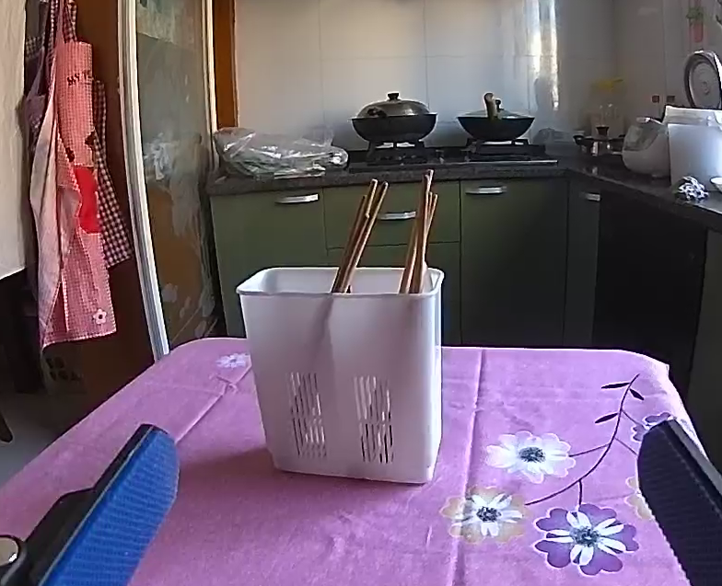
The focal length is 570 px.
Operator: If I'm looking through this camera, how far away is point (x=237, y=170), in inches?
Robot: approx. 77.9 in
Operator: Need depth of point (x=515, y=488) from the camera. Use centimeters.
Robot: approx. 40.3 cm
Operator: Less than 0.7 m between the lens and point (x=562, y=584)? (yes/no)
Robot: yes
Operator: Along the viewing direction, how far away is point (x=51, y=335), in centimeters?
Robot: approx. 130.9 cm
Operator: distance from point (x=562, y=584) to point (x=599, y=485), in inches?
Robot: approx. 4.4 in
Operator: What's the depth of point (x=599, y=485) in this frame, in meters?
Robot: approx. 0.389 m
